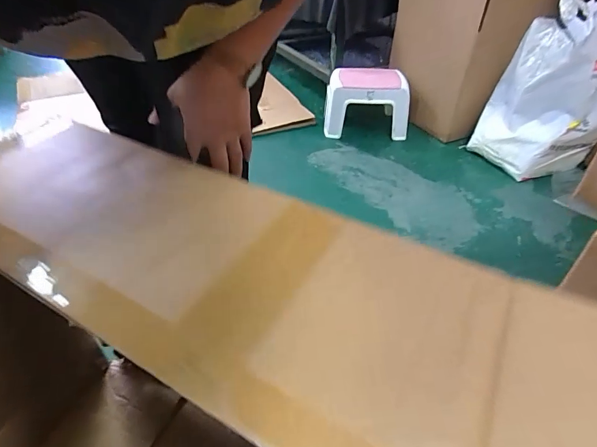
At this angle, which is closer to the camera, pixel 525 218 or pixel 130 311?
pixel 130 311

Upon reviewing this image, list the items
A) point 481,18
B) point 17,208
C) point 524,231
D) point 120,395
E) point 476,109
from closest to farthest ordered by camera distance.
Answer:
point 17,208
point 120,395
point 524,231
point 481,18
point 476,109

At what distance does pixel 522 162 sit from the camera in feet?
4.25

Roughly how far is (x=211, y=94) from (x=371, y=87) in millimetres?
1135

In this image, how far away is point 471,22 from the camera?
4.111 feet

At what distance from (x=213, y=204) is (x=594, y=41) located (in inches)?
53.47

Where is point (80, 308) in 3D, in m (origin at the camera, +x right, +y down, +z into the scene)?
(-0.144, 0.056, 0.249)

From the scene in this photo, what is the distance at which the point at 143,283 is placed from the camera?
260 millimetres

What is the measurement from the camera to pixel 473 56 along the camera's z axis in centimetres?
130.5

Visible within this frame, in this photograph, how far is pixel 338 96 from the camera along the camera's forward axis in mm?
1469

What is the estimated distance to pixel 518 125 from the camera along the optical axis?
1291 mm

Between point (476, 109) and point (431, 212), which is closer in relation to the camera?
point (431, 212)

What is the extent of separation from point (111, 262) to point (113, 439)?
574mm

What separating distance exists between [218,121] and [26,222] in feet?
0.75

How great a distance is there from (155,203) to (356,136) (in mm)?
1259

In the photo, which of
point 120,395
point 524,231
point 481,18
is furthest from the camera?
point 481,18

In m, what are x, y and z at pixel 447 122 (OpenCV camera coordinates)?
(0.569, -0.384, 1.438)

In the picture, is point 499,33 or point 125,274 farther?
point 499,33

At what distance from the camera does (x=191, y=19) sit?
27.8cm

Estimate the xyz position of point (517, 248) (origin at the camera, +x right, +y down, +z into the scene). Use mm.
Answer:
(600, 69, 1037)

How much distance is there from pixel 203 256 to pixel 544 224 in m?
1.20

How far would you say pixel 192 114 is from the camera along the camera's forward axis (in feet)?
1.48

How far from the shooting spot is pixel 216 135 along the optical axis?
465 millimetres
